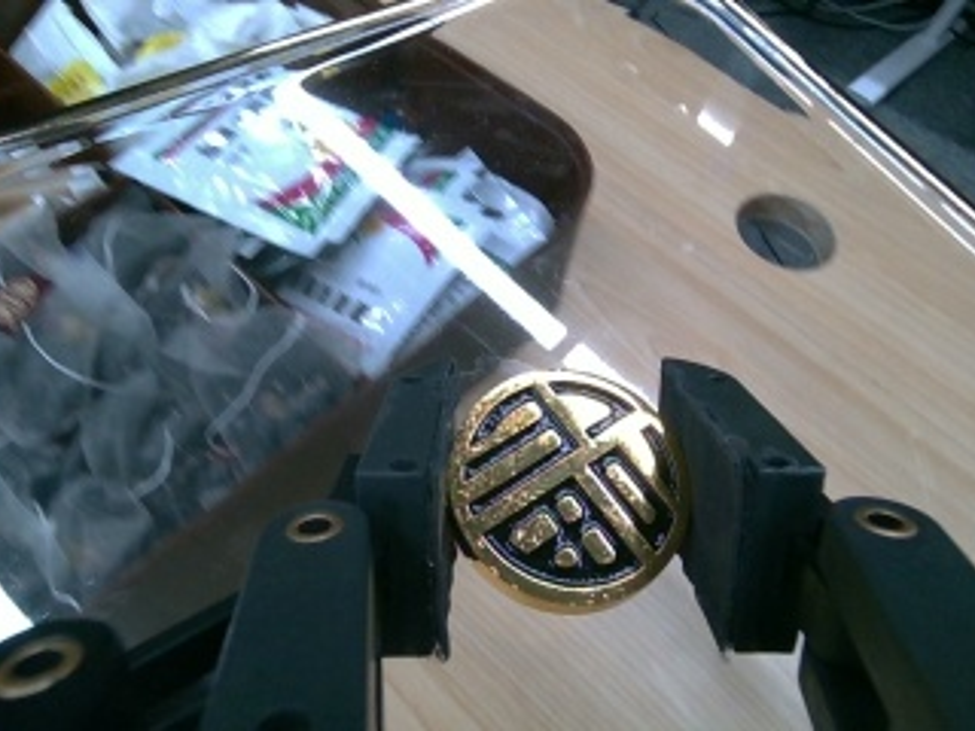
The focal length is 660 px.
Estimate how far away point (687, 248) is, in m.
0.312
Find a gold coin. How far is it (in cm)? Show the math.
Pixel: (568, 494)
Opposite edges: (512, 379), (621, 597)
Size in the image = sqrt((621 - 512)^2 + (597 - 379)^2) = 244 px
Actual size ≈ 3.3 cm
Depth = focal length * actual size / size in the image = 660 * 3.3 / 244 = 8.9 cm
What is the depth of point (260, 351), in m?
0.197
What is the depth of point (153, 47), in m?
0.285
